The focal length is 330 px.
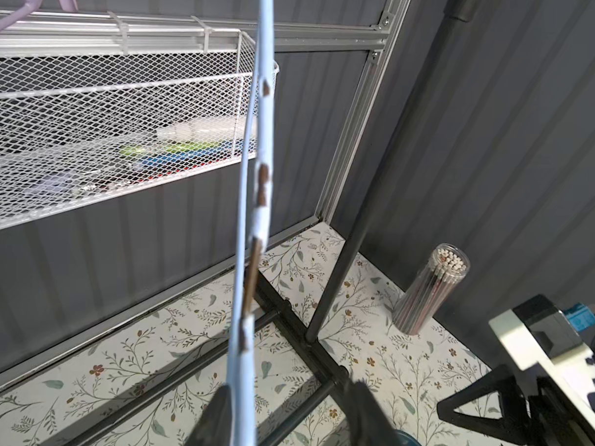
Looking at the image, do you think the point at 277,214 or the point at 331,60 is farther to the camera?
the point at 277,214

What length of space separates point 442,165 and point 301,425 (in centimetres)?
53.1

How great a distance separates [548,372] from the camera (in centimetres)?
24.9

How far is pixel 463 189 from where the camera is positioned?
2.211ft

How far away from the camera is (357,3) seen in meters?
0.585

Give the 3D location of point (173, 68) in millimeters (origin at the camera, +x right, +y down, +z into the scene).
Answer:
(-149, -174, 388)

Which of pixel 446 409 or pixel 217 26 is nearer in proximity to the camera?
pixel 446 409

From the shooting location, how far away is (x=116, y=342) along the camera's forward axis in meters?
0.562

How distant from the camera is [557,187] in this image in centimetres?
56.6

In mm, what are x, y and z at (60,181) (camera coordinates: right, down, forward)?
(-218, -35, 296)

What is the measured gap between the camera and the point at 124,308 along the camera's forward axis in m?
0.622

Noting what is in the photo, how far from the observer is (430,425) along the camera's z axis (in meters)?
0.599

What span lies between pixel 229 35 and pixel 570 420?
49.7 cm

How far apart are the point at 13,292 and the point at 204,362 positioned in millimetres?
285

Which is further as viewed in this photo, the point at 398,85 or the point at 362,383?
the point at 398,85

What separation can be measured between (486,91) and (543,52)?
91 mm

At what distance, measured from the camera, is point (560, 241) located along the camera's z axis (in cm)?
58.8
